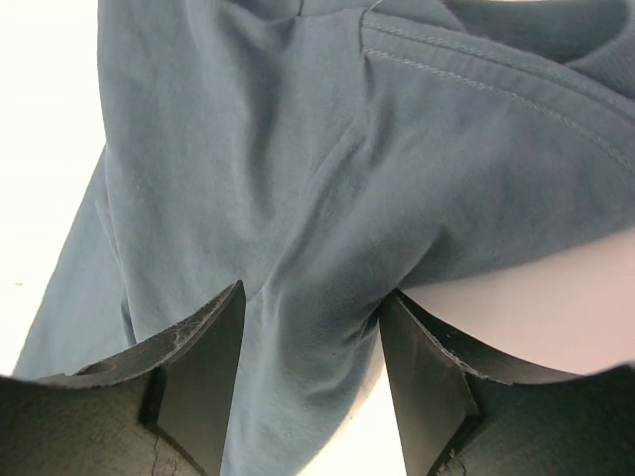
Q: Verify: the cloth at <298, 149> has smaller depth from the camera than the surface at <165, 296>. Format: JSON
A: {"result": true}
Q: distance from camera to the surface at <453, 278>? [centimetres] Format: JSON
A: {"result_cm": 13.8}
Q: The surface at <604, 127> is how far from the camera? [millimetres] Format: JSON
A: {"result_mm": 107}
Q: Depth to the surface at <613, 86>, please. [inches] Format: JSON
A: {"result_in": 4.3}
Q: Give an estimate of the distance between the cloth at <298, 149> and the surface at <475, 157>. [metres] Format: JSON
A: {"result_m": 0.069}
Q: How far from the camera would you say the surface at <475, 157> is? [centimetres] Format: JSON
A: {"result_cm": 12.0}
